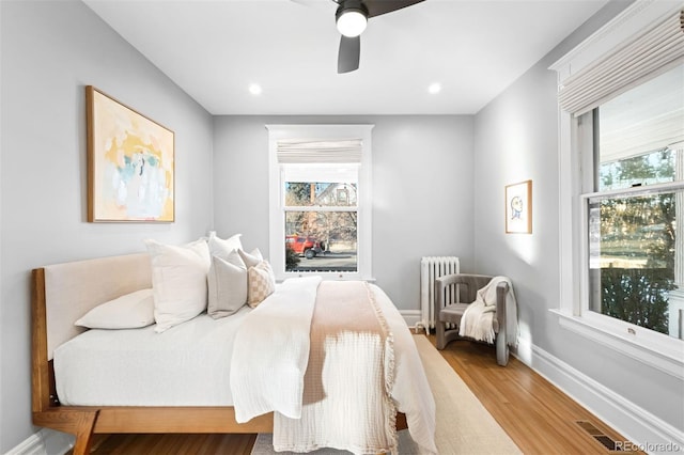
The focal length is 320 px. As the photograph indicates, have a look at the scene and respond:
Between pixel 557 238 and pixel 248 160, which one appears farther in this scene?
pixel 248 160

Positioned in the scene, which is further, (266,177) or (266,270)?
(266,177)

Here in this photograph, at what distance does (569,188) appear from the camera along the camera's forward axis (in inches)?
94.5

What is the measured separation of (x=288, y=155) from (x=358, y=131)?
0.92 m

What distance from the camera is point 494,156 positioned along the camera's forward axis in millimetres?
3535

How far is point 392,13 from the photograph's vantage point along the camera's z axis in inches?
82.0

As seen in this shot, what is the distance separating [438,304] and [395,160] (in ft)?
5.87

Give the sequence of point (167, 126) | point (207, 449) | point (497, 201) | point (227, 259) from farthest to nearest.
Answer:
point (497, 201) → point (167, 126) → point (227, 259) → point (207, 449)

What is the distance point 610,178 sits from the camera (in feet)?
7.09

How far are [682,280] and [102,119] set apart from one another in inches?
138

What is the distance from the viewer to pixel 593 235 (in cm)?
229

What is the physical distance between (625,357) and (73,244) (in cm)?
333

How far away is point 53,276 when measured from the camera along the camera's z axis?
64.9 inches

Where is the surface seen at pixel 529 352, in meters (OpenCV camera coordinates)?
(1.66, 1.11, 2.87)

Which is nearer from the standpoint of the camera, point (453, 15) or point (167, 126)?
point (453, 15)

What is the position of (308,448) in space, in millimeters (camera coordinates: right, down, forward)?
(-167, 1095, 1604)

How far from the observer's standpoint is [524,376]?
2.69 metres

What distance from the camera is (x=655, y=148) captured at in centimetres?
184

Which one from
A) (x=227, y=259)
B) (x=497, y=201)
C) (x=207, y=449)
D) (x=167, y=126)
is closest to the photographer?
(x=207, y=449)

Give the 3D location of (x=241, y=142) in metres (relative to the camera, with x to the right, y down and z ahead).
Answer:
(-1.25, -1.05, 3.99)

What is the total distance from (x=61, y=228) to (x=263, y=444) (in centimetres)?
169

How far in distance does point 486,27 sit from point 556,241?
168 centimetres

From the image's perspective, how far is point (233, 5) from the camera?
2014 millimetres
